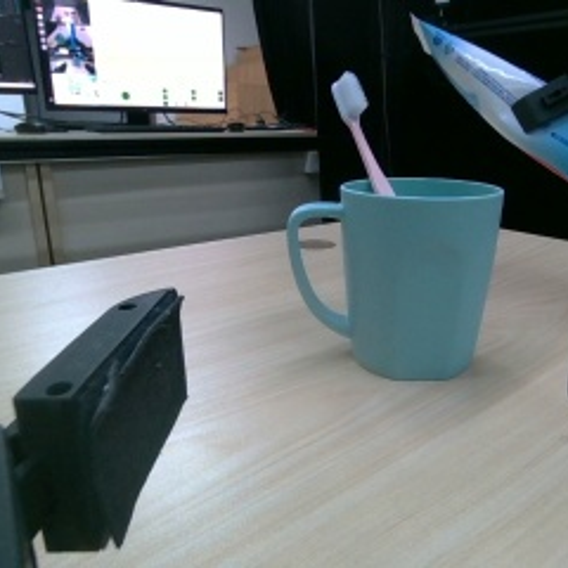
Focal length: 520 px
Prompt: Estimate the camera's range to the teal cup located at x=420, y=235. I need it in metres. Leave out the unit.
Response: 0.25

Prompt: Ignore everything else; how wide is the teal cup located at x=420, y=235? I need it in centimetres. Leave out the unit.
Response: 11

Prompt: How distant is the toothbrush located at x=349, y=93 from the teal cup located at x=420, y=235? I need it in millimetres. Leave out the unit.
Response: 117

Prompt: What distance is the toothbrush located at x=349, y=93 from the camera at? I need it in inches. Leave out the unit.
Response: 12

